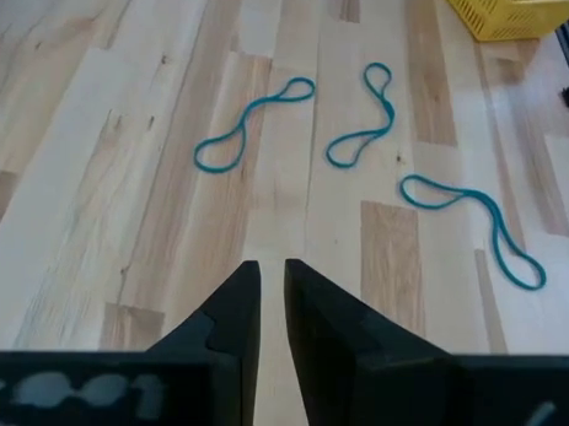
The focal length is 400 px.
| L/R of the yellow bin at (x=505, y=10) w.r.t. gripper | right |
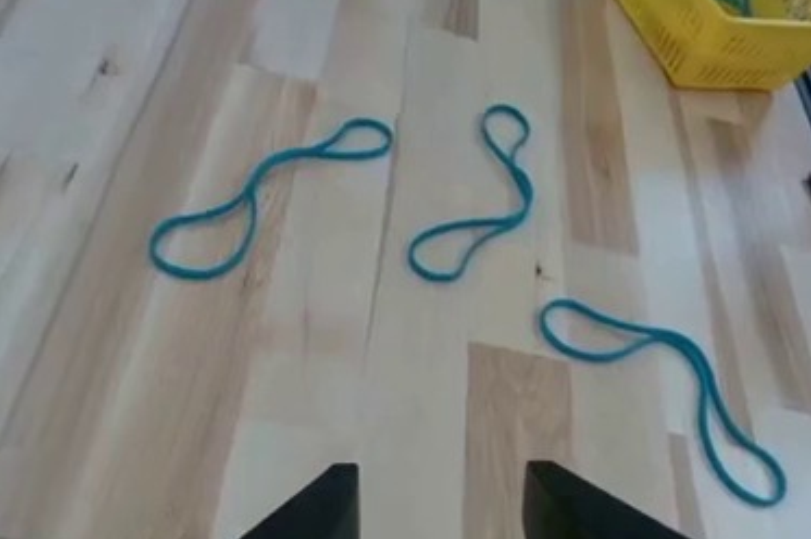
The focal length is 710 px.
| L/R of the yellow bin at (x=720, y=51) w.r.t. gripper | right |
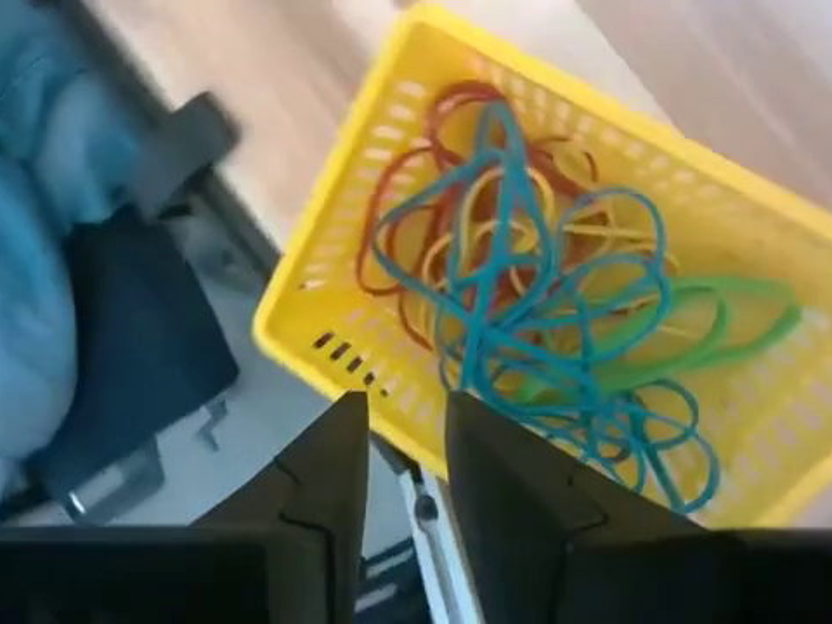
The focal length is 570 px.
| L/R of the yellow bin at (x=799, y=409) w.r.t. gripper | right |
